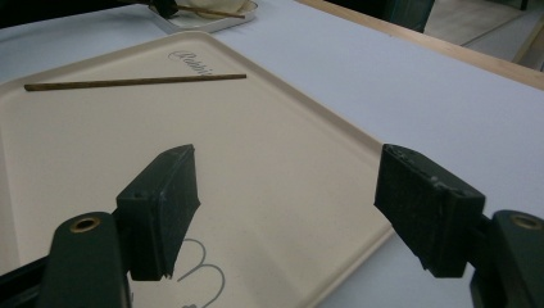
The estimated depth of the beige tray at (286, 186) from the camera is 21 centimetres.
